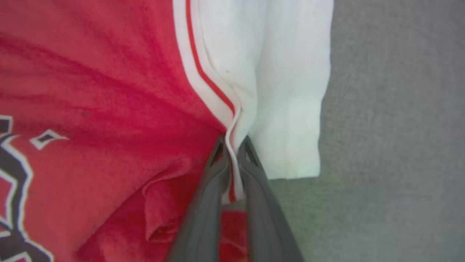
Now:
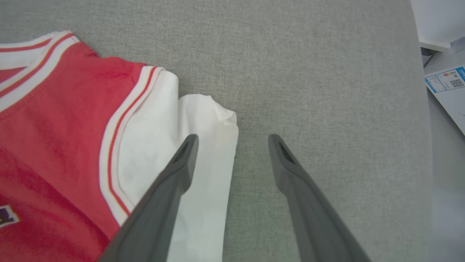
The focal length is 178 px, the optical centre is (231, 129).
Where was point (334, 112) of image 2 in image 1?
out of view
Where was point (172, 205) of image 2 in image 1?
on the gripper
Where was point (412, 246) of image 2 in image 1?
out of view
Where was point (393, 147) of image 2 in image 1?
out of view
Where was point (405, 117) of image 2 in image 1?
out of view
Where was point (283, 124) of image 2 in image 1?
[418, 167]
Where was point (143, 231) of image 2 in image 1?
on the gripper
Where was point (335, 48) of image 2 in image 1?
out of view
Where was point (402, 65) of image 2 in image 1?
out of view
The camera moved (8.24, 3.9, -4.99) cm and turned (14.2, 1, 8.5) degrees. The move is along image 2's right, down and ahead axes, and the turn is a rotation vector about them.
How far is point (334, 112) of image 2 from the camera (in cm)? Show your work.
In image 1: out of view, so can't triangulate
Depth ≈ 16.8 cm
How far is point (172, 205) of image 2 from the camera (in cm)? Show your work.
In image 1: it moves with the camera, so can't triangulate
Depth ≈ 6.9 cm
